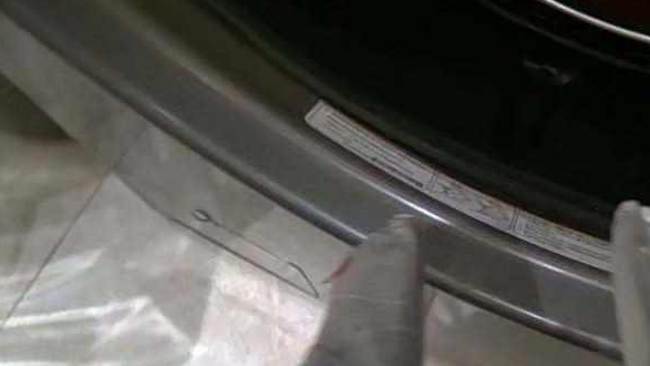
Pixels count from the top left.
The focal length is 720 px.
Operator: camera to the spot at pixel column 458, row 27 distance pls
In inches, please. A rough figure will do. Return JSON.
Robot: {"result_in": 13}
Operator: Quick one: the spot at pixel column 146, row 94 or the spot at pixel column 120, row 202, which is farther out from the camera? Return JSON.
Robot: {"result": "spot at pixel column 120, row 202"}
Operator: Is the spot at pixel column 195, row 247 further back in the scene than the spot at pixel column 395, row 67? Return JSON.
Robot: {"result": true}
